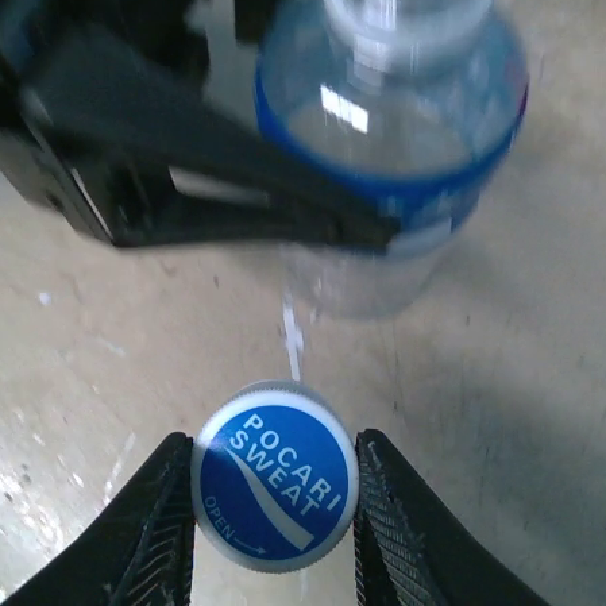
width of the white cap @ (x=274, y=460) in scene: 2.9 cm
lens-to-white cap @ (x=274, y=460) distance: 8.9 cm
